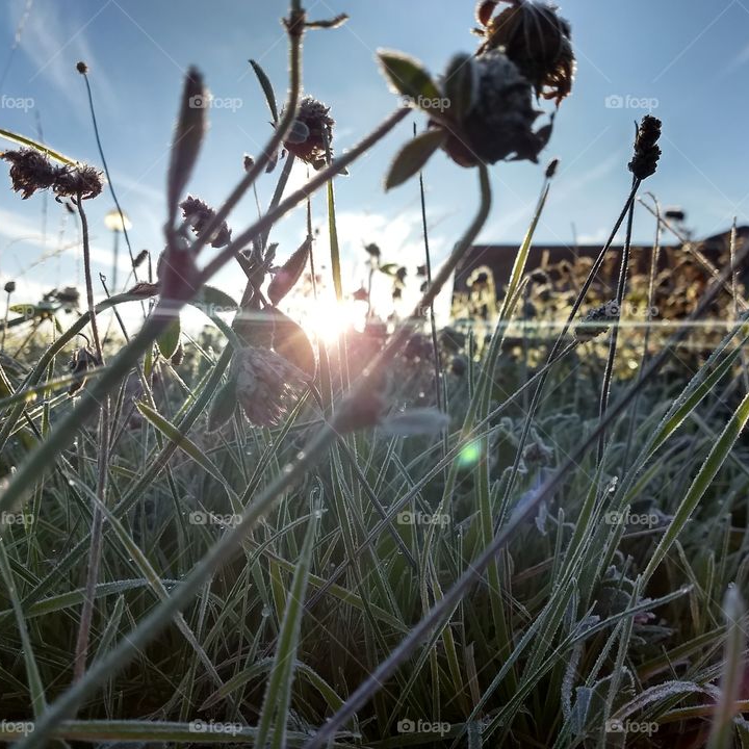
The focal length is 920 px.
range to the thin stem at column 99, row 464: 46 centimetres
